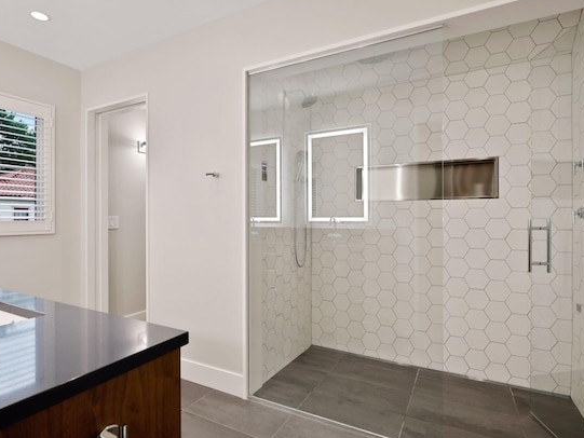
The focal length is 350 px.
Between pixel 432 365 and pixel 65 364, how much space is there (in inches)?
77.2

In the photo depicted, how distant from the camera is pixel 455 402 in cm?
225

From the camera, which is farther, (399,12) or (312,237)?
(312,237)

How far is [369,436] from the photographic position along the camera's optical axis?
1.89 meters

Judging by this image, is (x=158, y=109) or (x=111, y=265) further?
(x=111, y=265)

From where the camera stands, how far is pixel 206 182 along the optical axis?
8.02 feet

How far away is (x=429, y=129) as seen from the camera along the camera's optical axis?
1892mm

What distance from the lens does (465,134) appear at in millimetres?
2600

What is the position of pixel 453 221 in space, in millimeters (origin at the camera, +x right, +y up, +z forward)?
(1197, -21, 2655)

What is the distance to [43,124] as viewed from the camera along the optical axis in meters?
2.89

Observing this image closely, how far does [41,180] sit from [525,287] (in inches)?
151

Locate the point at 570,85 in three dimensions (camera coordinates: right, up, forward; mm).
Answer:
(1646, 789, 2157)

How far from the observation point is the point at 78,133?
3152 millimetres

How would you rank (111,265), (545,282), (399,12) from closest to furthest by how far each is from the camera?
(399,12)
(545,282)
(111,265)

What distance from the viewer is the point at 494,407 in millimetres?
2196

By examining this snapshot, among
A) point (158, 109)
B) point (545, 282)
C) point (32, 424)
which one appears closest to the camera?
point (32, 424)

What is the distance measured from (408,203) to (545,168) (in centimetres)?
92

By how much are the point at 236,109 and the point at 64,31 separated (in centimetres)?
146

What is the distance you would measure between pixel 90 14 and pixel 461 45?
2564 mm

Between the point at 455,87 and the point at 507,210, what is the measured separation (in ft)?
3.14

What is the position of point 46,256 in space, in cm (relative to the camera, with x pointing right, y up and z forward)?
(-211, -32, 292)

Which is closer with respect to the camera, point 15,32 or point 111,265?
point 15,32

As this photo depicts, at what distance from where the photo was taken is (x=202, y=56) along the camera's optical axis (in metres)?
2.46
